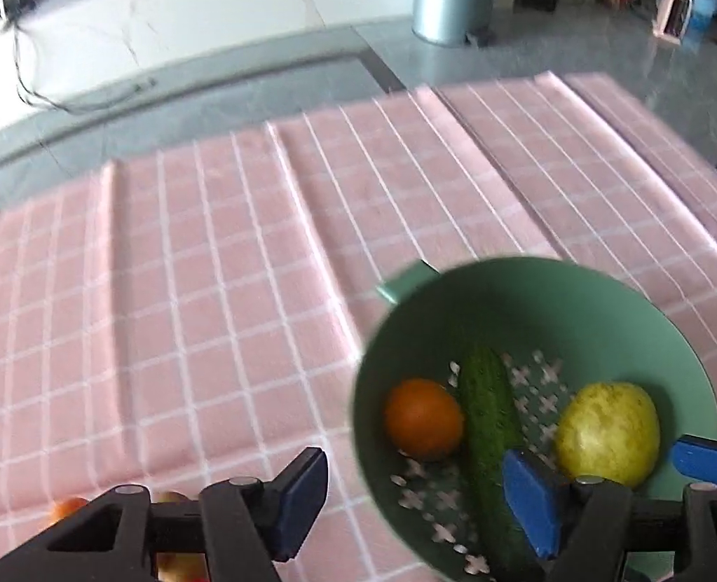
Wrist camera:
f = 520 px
A straight line from the larger orange near (424, 418) to the spot at pixel (15, 207) would be 480mm long.
The depth at the green colander near (559, 287) is 298mm.
The z-distance from the camera to the larger orange near (424, 418) is 269mm.
The z-distance from the camera to the spot at pixel (432, 516) is 279mm.
The camera sees the spot at pixel (575, 67) at a depth of 1438mm.
In this image, the depth of the spot at pixel (15, 207) is roughly 471mm.
The spot at pixel (548, 447) is at a depth of 302mm.
Given the spot at pixel (167, 309) and the spot at pixel (349, 23), the farther one from the lens is the spot at pixel (349, 23).
